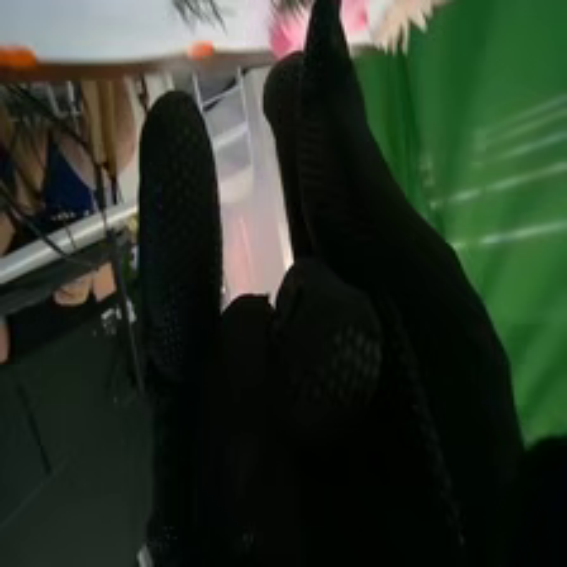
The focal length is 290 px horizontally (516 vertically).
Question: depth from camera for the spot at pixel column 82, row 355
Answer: approximately 63.9 cm

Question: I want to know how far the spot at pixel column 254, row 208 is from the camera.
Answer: approximately 316.7 cm

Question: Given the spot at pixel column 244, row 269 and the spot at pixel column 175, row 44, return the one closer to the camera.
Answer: the spot at pixel column 175, row 44

